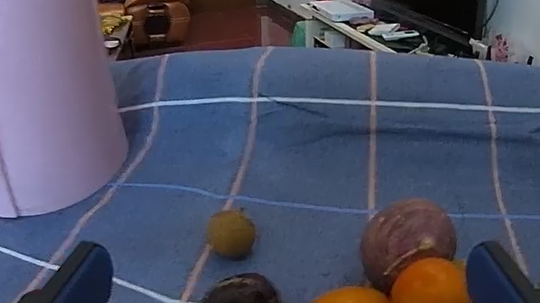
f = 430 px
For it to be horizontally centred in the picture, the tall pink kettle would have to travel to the right.
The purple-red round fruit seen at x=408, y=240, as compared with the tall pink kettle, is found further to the right in the image.
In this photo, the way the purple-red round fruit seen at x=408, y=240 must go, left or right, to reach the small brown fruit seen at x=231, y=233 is left.
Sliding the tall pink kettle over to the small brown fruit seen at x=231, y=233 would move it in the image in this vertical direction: down.
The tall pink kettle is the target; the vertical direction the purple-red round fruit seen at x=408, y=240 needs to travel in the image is up.
